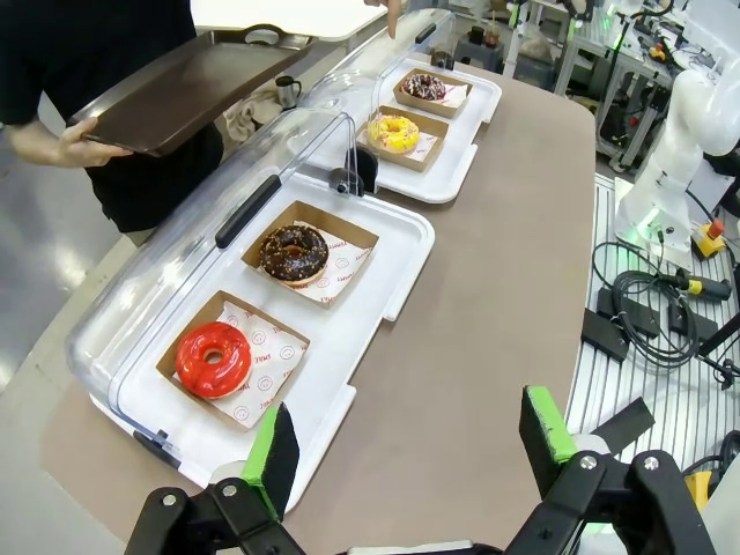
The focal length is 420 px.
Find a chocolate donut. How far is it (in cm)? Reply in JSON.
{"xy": [293, 252], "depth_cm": 57.7}
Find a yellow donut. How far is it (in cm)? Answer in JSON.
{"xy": [393, 131], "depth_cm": 80.2}
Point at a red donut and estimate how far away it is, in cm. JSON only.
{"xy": [213, 357], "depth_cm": 47.4}
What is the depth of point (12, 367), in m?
1.28
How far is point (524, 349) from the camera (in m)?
0.58
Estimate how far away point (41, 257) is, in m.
1.59
